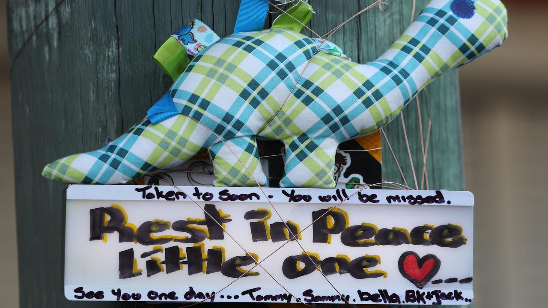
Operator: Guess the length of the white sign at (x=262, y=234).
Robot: around 0.241 m
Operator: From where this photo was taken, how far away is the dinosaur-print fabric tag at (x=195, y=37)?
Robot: around 0.440 m
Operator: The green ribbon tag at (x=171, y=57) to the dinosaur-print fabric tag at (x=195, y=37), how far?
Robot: around 0.020 m
